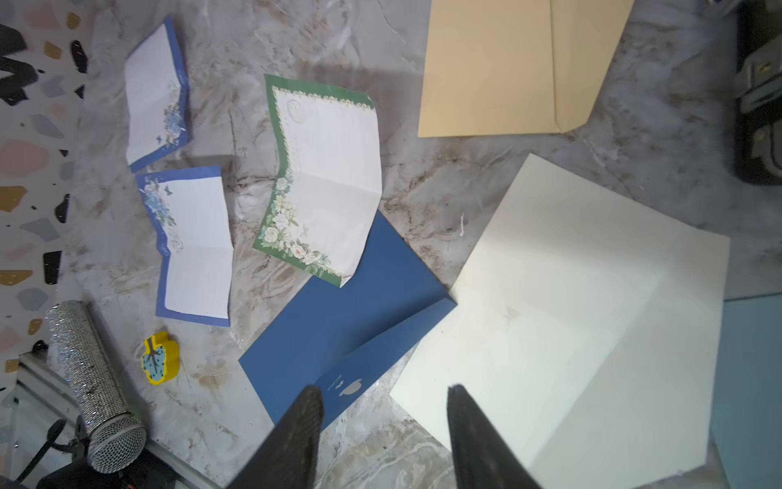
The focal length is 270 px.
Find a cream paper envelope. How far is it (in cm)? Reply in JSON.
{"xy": [576, 338], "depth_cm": 19.3}
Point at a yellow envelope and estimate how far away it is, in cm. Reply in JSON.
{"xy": [517, 56], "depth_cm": 21.4}
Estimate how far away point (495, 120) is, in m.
0.22
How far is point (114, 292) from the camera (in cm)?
39.2
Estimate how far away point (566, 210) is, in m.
0.20
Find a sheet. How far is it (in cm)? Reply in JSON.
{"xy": [183, 197], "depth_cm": 31.1}
